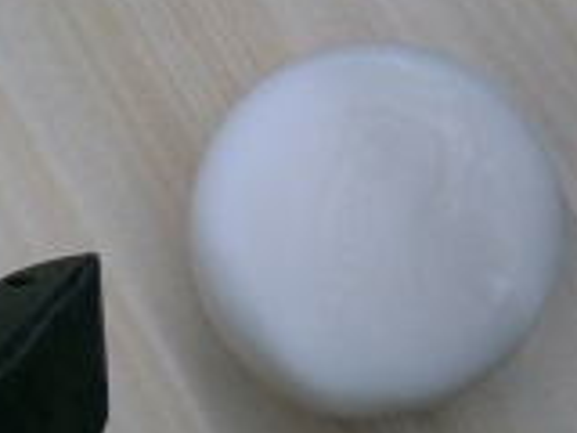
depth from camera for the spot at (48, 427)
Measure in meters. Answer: 0.080 m
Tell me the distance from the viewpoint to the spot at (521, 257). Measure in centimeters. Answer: 12.8 cm
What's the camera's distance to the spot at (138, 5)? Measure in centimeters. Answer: 17.2 cm
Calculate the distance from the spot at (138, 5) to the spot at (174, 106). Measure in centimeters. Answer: 2.4 cm
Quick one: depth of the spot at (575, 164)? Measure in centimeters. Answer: 16.7 cm
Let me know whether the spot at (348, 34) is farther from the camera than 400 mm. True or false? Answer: False
